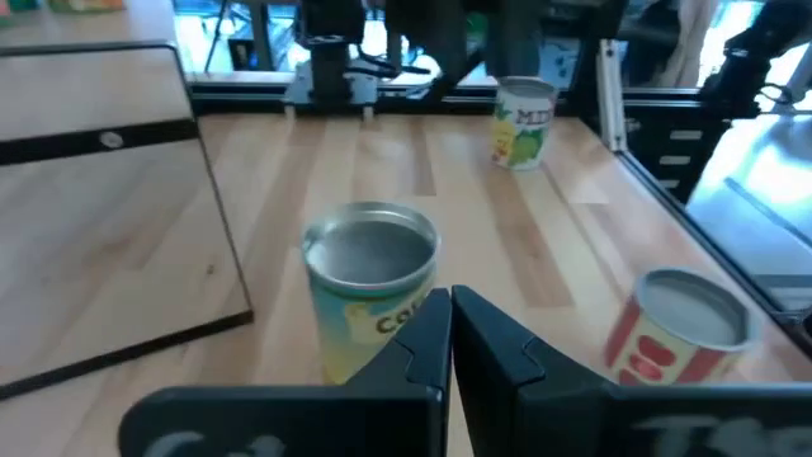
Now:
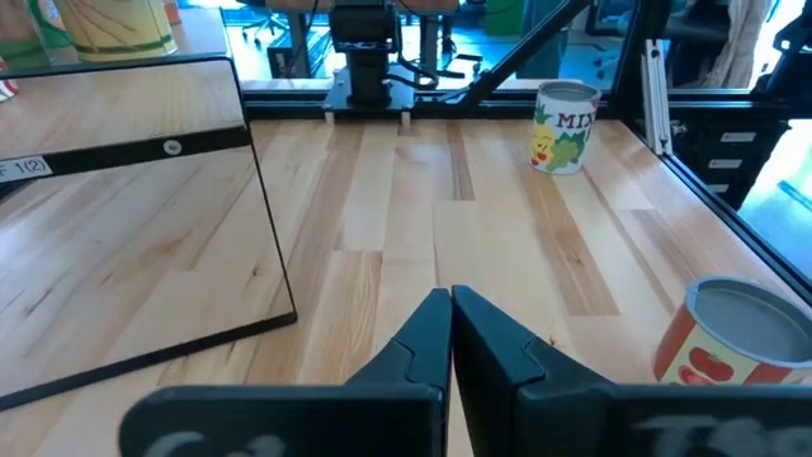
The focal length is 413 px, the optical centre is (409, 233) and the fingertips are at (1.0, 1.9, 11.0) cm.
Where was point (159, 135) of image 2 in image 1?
[94, 126]
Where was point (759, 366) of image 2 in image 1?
[698, 351]
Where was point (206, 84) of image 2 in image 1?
[147, 73]
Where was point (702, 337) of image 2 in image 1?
[648, 325]
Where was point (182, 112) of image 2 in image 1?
[120, 102]
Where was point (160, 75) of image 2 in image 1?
[96, 62]
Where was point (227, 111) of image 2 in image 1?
[171, 102]
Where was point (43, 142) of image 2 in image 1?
out of view
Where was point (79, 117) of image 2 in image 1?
[7, 105]
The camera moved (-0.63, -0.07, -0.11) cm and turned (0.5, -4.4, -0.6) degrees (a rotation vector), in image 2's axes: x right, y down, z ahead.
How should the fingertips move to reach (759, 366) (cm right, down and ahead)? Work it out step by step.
In image 1: (698, 351)
Lens distortion: small, but the point shifts too little to triangulate reliably
Estimated depth ≈ 19.7 cm
Right of the camera ≈ 16.9 cm
Down from the camera ≈ 6.5 cm
From the fingertips = (right, down, depth) − fingertips = (16.9, 6.5, 19.7) − (1.0, 1.9, 11.0) = (15.9, 4.6, 8.7) cm
Between the fingers? no
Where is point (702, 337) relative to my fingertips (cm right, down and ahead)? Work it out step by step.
In image 1: (648, 325)
Lens distortion: small, but the point shifts too little to triangulate reliably
Estimated depth ≈ 21.2 cm
Right of the camera ≈ 15.2 cm
Down from the camera ≈ 5.4 cm
From the fingertips = (right, down, depth) − fingertips = (15.2, 5.4, 21.2) − (1.0, 1.9, 11.0) = (14.2, 3.5, 10.2) cm
Between the fingers? no
